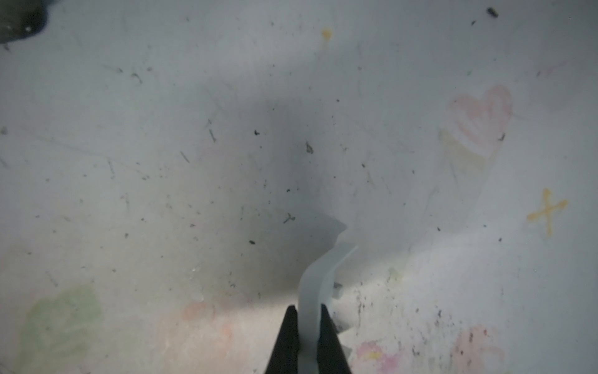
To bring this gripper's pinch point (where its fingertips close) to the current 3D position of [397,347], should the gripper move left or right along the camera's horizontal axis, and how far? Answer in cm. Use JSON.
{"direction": "right", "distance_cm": 5.4}

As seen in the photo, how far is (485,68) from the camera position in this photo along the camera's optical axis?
10.2cm

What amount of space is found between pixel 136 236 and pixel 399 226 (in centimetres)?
12.4

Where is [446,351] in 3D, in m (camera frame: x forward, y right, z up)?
(0.124, 0.084, -0.086)

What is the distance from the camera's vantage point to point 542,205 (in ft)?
0.39

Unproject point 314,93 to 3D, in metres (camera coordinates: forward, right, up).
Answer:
(0.094, 0.005, 0.043)

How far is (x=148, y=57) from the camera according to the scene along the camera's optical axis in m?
0.08

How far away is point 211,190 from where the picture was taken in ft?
0.31

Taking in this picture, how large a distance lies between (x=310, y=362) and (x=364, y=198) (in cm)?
6.7

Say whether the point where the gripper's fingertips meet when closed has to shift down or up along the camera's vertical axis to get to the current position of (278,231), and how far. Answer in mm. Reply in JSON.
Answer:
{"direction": "up", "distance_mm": 34}

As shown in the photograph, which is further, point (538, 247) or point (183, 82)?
point (538, 247)

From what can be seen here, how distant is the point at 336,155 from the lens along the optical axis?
0.326 feet

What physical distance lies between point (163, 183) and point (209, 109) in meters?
0.04

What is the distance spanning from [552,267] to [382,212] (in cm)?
11.5

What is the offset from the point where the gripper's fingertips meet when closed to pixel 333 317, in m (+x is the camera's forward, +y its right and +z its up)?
(0.017, 0.016, -0.009)

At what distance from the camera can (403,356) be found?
121mm

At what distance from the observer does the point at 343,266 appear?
0.11 meters

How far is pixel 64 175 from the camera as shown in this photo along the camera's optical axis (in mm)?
87

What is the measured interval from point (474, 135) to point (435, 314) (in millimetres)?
93

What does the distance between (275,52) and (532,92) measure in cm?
13.0

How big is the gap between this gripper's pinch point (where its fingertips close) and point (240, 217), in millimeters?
50

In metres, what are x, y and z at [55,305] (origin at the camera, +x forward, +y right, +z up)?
(0.094, -0.111, -0.045)

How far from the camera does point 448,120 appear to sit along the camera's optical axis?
0.340 ft

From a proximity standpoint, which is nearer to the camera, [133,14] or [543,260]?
[133,14]
